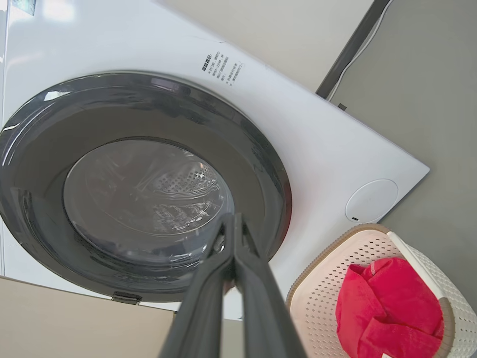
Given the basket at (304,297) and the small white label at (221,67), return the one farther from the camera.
the basket
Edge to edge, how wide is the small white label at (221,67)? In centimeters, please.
2.8 cm
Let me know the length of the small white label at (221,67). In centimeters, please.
4.3 cm
